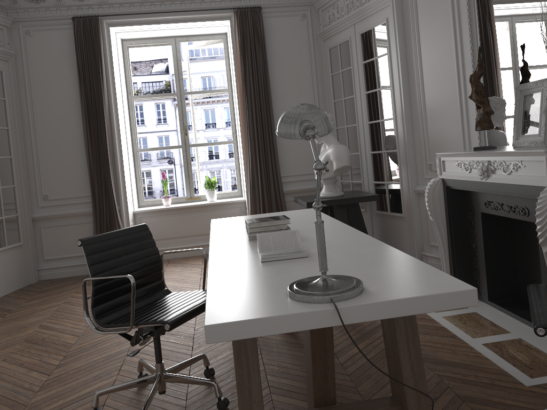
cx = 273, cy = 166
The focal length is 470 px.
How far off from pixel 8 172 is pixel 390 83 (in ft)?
14.2

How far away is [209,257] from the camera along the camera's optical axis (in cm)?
246

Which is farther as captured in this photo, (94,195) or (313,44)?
(313,44)

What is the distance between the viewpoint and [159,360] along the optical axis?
2471 millimetres

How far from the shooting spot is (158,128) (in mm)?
9331

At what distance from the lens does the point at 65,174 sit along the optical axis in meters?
5.78

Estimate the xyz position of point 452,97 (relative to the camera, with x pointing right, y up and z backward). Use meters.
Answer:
(1.57, 0.61, -4.15)

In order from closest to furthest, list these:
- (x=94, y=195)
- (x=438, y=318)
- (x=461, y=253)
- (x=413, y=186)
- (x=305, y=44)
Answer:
1. (x=438, y=318)
2. (x=461, y=253)
3. (x=413, y=186)
4. (x=94, y=195)
5. (x=305, y=44)

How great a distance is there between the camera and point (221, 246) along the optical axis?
275 cm

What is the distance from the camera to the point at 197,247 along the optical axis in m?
6.32

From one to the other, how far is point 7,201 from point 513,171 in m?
5.08

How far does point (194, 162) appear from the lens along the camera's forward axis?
9476mm

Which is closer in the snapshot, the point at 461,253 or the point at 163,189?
the point at 461,253

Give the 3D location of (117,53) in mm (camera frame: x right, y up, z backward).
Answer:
(-2034, 1477, -6167)

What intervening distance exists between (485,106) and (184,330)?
2762mm

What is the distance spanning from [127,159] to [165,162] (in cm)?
324

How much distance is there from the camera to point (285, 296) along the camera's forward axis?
1.67 metres

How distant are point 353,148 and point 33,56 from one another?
4014 millimetres

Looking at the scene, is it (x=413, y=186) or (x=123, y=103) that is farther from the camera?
(x=123, y=103)

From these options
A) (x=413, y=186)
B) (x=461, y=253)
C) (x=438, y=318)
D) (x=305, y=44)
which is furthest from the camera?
(x=305, y=44)

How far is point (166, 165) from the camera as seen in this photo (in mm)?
9371

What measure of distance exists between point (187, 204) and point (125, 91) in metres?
1.75

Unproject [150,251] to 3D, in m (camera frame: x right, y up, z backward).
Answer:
(-0.70, -0.48, -2.70)
